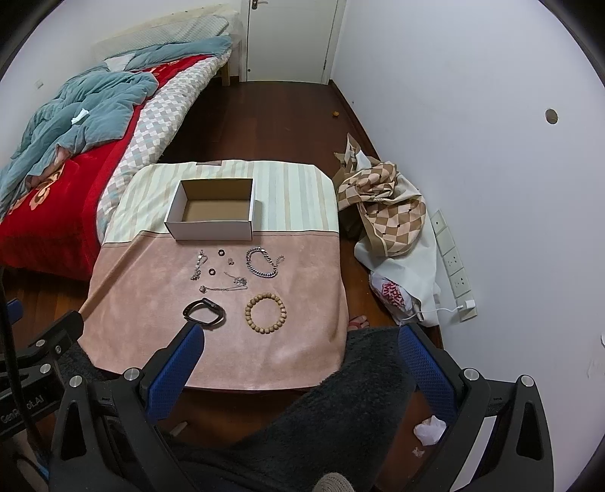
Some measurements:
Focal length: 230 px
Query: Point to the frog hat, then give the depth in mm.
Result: Frog hat not visible
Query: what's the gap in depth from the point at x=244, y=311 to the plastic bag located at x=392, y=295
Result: 350 mm
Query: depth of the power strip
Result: 738 mm
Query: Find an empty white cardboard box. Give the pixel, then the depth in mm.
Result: x=210, y=230, 437 mm
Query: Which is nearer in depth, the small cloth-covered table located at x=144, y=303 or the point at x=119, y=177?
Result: The small cloth-covered table located at x=144, y=303
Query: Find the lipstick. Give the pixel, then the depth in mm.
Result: Can't see any lipstick
